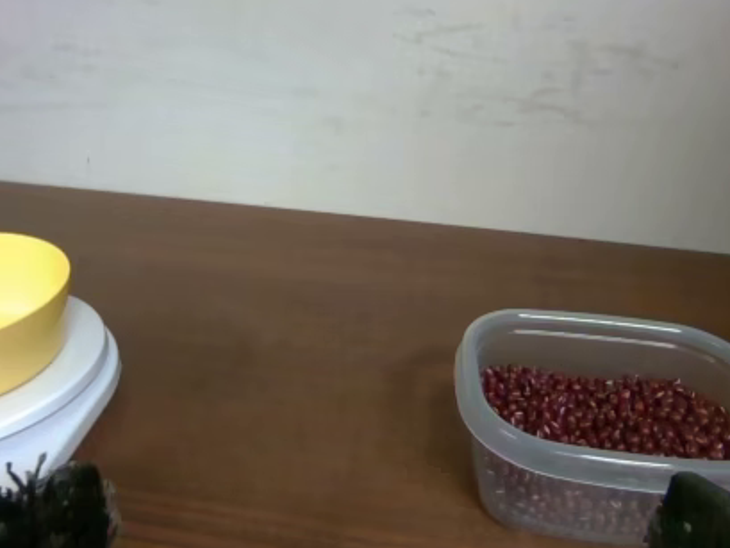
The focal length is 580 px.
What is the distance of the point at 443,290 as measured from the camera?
501 millimetres

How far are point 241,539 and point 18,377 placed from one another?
14.0cm

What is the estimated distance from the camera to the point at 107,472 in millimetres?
308

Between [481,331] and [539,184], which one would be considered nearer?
[481,331]

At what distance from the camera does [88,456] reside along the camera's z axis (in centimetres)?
31.7

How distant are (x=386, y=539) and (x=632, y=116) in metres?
0.47

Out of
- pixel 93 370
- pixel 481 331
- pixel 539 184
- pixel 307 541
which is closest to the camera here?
pixel 307 541

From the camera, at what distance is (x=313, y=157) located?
60.8cm

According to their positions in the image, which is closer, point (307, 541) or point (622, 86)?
point (307, 541)

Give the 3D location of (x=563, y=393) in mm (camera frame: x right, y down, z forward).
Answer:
(111, 67, 319)

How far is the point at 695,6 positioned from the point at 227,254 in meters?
0.47

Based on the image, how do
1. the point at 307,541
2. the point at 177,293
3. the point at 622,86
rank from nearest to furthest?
the point at 307,541 < the point at 177,293 < the point at 622,86

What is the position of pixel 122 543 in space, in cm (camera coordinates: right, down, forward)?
(-11.4, 12.6, 27.2)

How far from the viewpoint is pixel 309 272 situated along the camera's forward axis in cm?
51.3

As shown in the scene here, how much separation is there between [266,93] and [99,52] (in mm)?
168

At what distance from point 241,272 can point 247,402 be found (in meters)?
0.17

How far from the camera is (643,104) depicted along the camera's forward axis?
54.6 cm

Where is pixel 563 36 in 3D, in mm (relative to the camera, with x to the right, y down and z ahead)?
(182, -217, 526)

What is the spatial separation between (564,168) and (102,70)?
474 millimetres

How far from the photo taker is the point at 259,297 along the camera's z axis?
47.2 cm

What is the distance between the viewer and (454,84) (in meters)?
0.56

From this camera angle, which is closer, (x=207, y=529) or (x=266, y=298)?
(x=207, y=529)

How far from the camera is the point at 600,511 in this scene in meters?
0.26
